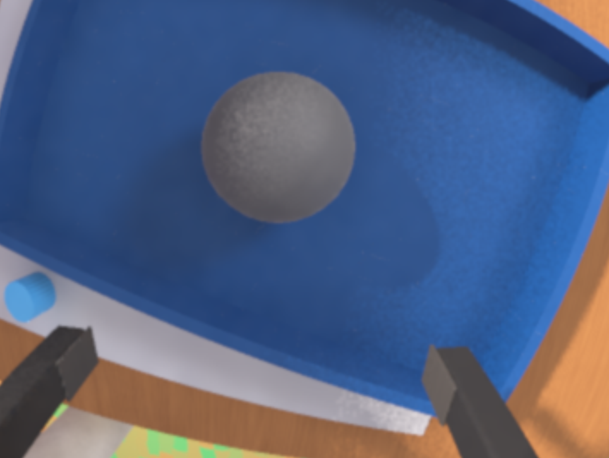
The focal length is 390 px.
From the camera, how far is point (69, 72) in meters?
0.196

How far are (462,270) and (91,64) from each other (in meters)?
0.240

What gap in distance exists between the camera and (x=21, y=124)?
0.184 m

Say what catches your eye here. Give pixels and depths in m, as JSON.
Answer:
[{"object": "cap", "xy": [30, 297], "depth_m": 0.197}, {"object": "ball", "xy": [278, 146], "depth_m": 0.133}, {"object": "tray", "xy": [417, 84], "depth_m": 0.187}]

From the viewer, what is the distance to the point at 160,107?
7.75 inches

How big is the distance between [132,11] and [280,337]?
20.1 centimetres

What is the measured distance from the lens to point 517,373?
173 millimetres

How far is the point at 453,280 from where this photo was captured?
201 millimetres

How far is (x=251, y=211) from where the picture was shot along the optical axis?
0.501 ft

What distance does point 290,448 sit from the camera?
230mm

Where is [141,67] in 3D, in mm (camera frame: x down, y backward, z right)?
(-91, -194, -89)

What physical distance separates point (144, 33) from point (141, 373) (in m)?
0.208

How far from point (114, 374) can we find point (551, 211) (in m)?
0.290

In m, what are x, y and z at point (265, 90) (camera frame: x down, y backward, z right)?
(-0.051, -0.137, -0.014)

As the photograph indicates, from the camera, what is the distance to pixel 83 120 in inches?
7.89
